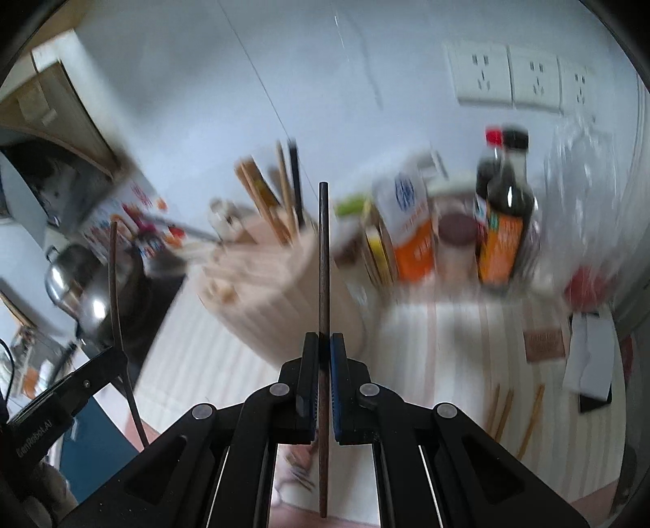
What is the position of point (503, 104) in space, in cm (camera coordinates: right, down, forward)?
(21.3, -21.2, 19.6)

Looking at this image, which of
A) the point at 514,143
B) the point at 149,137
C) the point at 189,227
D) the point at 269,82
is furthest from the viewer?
the point at 189,227

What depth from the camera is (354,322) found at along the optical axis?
0.34m

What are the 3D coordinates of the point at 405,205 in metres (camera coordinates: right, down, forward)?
(0.091, -0.087, 0.284)

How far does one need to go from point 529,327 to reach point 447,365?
0.464 ft

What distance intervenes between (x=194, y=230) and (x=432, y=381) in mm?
597

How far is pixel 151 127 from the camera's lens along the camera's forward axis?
0.32 meters

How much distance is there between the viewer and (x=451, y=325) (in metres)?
0.33

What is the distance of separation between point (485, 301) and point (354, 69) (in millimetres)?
365

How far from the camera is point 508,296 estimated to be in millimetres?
307

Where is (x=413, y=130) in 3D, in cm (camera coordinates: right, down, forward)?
(10.6, -18.7, 26.7)

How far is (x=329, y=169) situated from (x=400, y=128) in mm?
123

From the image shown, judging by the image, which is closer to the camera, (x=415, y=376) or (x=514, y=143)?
(x=514, y=143)

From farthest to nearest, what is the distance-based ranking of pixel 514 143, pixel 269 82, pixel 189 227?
pixel 189 227, pixel 269 82, pixel 514 143

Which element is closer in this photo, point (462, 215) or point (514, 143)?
point (514, 143)

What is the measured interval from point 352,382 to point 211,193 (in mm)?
476

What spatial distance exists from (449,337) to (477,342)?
0.143 feet

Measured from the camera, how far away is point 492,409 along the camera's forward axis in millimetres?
236

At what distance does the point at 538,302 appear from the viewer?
285 mm

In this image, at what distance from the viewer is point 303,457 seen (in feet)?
0.90

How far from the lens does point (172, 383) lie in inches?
16.82

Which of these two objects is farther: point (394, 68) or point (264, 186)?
point (264, 186)

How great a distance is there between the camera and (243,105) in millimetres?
283
